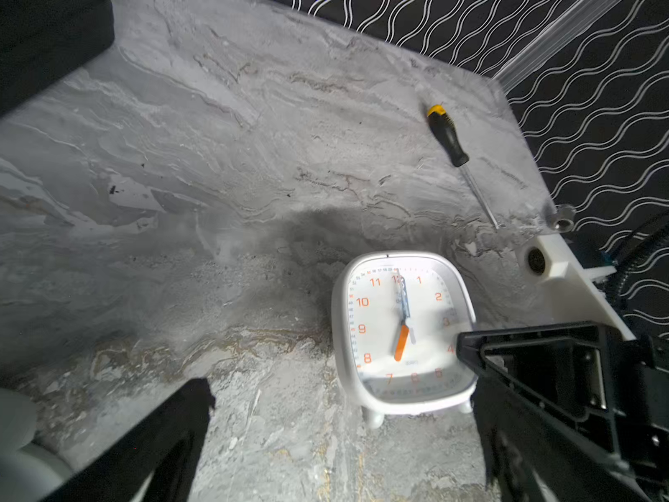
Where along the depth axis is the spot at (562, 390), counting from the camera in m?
0.168 meters
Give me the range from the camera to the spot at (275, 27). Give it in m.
0.307 meters
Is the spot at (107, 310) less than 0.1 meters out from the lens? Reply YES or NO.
NO
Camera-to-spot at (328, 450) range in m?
0.208 meters
